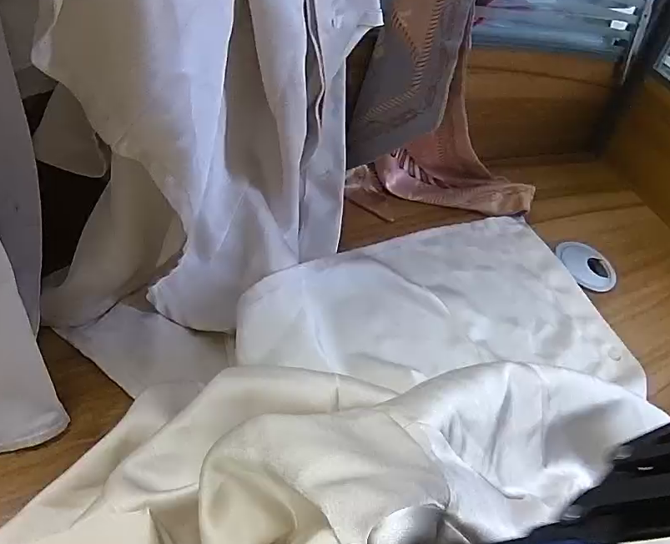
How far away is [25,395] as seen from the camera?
0.307 m

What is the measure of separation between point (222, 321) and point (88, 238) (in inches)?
4.03

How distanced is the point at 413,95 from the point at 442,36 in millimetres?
52

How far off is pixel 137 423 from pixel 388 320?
0.191 meters

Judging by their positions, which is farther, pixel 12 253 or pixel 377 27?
pixel 377 27

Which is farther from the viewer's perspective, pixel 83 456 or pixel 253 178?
pixel 253 178

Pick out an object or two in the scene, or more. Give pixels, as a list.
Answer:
- round cable grommet [588,263]
- cream satin garment [307,463]

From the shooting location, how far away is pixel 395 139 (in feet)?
1.554

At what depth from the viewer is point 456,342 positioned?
1.407ft

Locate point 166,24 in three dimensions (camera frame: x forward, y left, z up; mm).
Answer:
(268, 78, 118)

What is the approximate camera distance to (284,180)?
41.2cm

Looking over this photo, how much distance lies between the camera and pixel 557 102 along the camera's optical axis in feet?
1.983

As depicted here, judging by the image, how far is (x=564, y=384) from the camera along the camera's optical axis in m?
0.368

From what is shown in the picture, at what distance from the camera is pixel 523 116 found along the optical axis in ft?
1.961

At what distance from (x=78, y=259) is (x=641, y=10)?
1.877 feet

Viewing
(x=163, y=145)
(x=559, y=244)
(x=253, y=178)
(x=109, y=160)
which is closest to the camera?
(x=163, y=145)

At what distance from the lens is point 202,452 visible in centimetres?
29.3

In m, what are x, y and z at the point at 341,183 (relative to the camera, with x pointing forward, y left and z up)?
(0.464, -0.004, 0.067)
